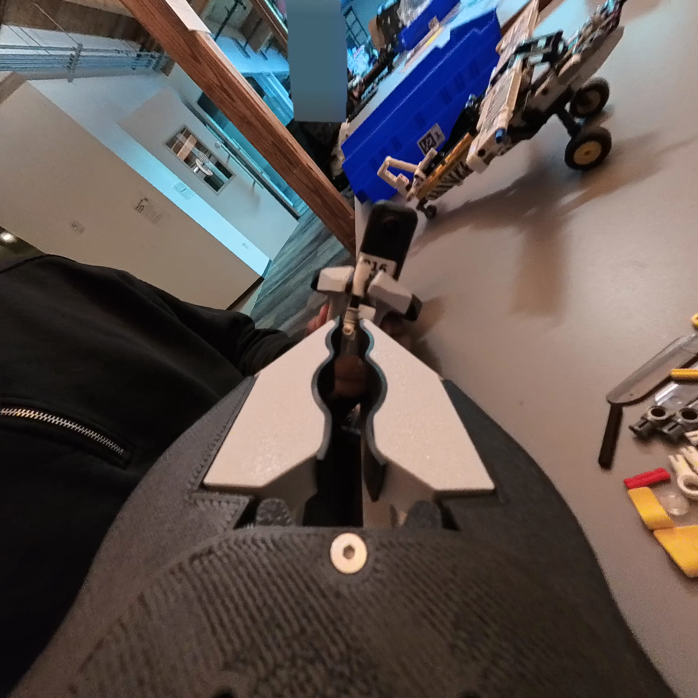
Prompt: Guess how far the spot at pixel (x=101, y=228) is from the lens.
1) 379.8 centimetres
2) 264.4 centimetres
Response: 1) 379.8 centimetres

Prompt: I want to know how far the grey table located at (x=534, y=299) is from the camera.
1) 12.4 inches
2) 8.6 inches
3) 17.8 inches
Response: 2) 8.6 inches

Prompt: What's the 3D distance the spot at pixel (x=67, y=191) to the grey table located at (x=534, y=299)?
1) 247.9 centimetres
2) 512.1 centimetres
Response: 2) 512.1 centimetres

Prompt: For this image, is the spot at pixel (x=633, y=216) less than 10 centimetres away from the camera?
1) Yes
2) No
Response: 2) No

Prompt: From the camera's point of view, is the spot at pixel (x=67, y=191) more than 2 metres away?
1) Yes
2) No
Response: 1) Yes

